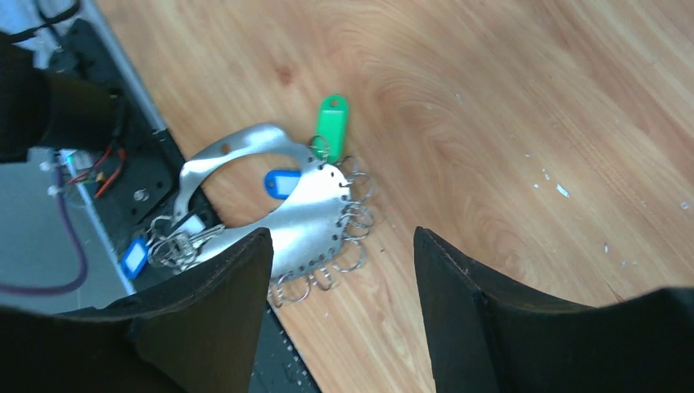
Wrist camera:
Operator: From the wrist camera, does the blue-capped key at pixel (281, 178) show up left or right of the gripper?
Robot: Left.
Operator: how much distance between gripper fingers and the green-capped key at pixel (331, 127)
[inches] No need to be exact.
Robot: 4 inches.
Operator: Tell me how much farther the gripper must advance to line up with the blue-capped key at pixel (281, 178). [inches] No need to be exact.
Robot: 4 inches.
